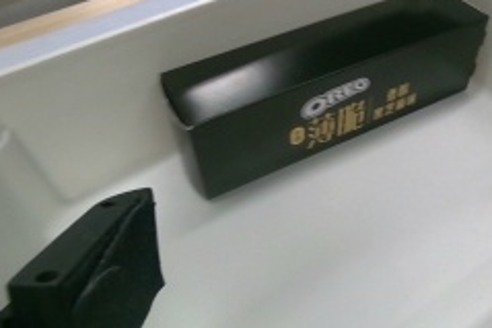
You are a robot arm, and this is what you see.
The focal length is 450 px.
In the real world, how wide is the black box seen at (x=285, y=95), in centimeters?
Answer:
Somewhere near 6.9 centimeters.
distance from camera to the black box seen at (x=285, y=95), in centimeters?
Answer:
Approximately 22.4 centimeters.
